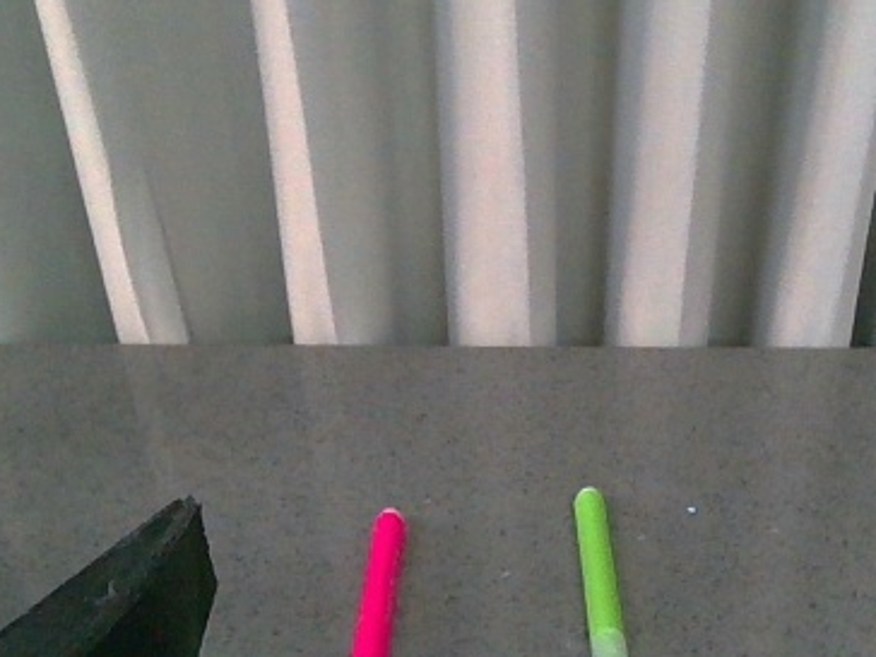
* **the pink pen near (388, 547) offset from fingertips:** left 7 cm / down 27 cm / forward 28 cm
